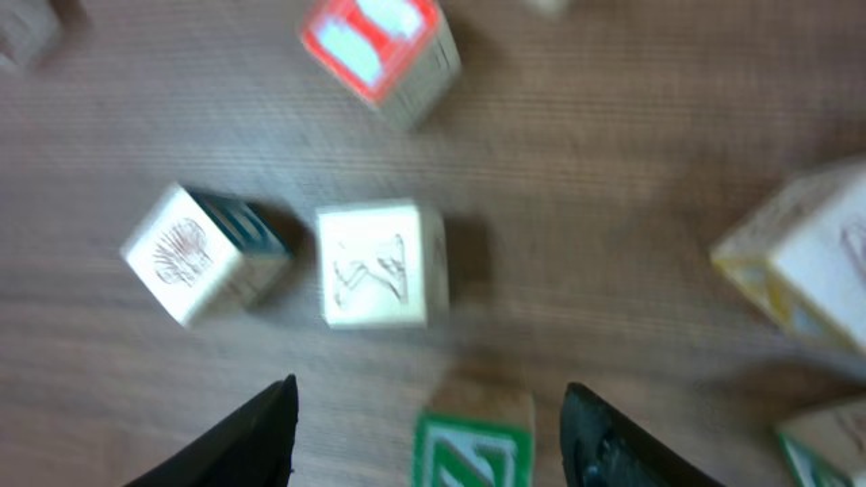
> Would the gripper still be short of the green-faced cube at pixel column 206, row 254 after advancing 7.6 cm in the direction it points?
no
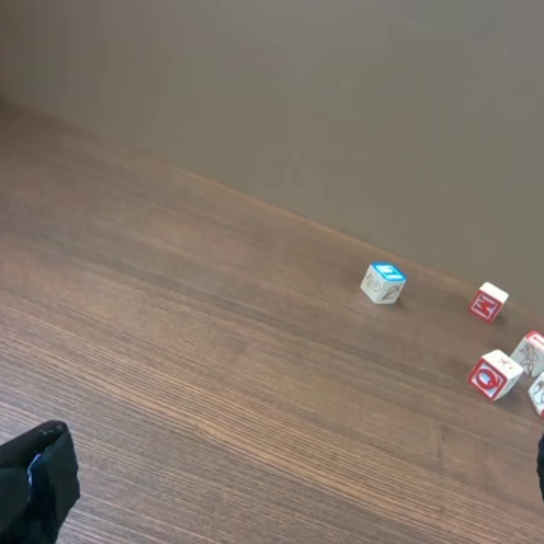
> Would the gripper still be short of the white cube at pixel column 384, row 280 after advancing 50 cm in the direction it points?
no
